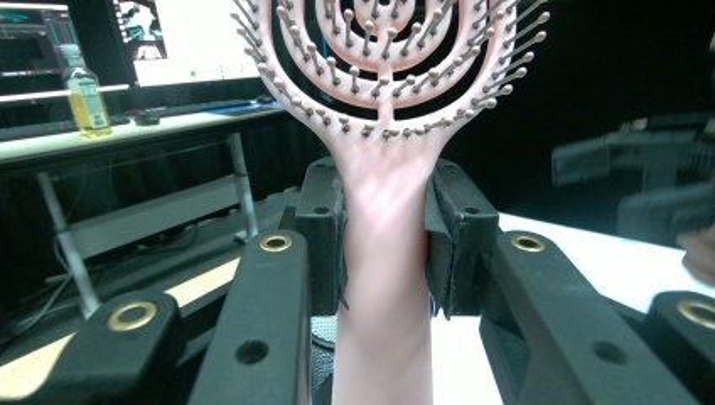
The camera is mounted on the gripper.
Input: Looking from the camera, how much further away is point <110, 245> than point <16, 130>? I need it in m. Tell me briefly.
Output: Just about 0.384 metres.
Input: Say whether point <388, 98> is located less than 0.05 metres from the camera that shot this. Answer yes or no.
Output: no
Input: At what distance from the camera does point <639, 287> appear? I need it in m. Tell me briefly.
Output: Roughly 0.379 metres.
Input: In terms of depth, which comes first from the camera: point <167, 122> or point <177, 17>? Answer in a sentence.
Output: Point <167, 122> is in front.
